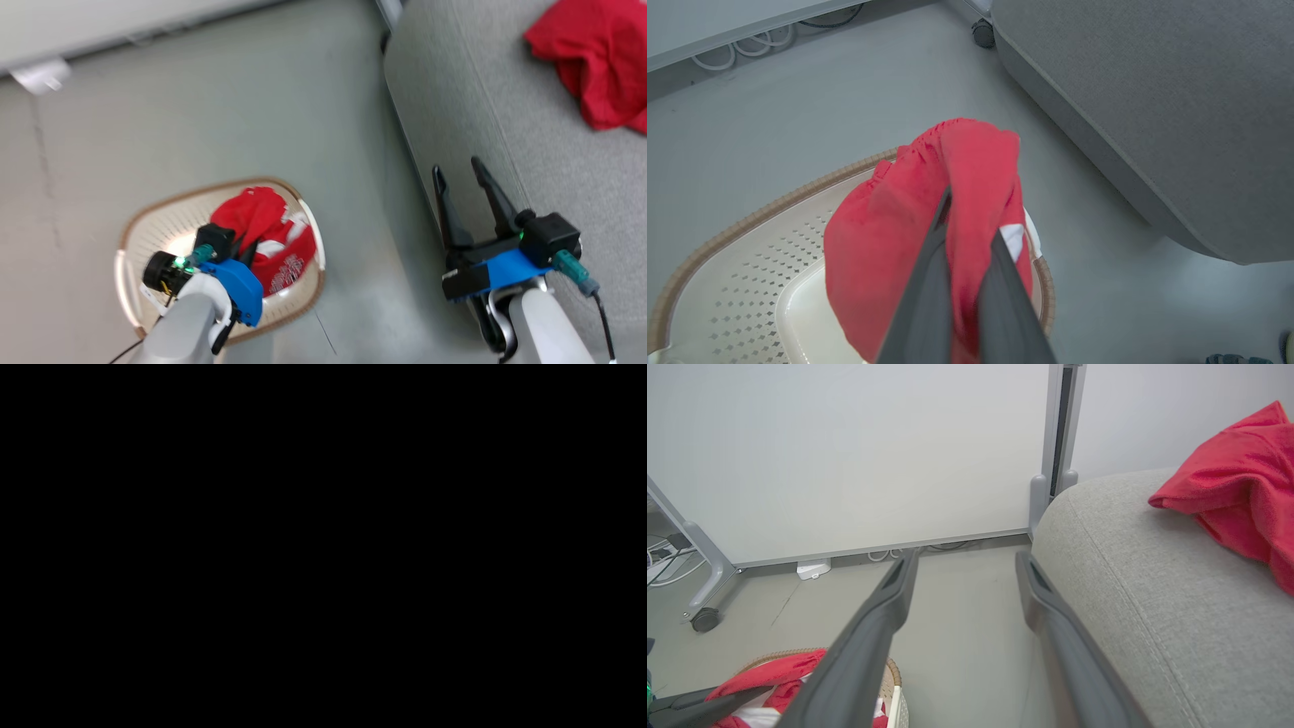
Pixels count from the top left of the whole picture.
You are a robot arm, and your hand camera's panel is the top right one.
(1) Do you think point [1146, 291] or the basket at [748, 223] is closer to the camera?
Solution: The basket at [748, 223].
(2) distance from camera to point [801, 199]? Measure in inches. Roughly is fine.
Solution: Approx. 9 inches.
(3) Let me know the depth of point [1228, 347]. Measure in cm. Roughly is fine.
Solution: Approx. 38 centimetres.
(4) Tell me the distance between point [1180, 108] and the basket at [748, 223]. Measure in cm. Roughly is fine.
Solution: Approx. 43 centimetres.
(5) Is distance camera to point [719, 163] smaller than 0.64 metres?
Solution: Yep.
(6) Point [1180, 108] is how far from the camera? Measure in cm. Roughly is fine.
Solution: Approx. 26 centimetres.
